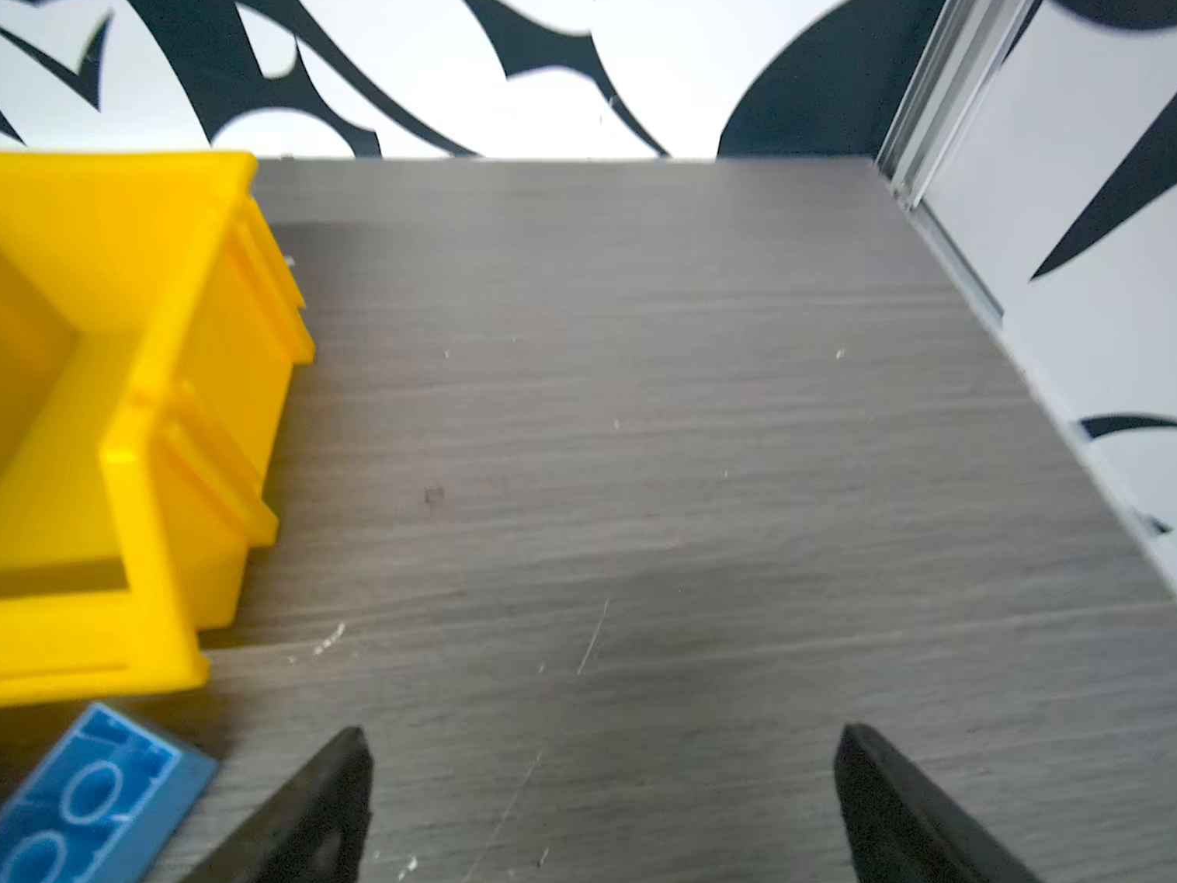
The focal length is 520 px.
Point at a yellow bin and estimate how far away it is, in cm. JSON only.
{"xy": [100, 330], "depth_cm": 24.3}
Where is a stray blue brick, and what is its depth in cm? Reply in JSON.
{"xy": [74, 839], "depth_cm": 14.0}
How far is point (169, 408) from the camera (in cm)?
14.3
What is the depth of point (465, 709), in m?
0.17
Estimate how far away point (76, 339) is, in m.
0.24
